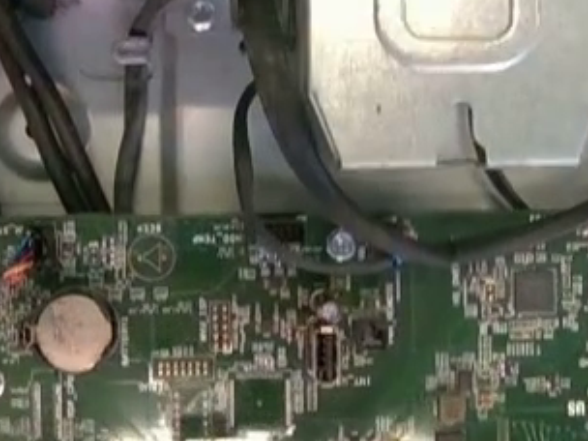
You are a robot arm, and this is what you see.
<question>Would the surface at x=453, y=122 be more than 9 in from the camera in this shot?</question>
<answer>No</answer>
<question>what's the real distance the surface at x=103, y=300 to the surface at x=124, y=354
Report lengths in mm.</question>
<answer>Roughly 16 mm in a straight line.</answer>
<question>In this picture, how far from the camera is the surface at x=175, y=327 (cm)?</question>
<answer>Roughly 20.5 cm.</answer>
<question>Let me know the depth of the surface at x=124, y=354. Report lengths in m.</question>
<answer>Close to 0.204 m.</answer>
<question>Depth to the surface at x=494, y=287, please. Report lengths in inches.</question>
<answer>Estimated at 8.3 in.</answer>
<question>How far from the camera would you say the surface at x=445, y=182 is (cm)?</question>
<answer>22.2 cm, roughly.</answer>
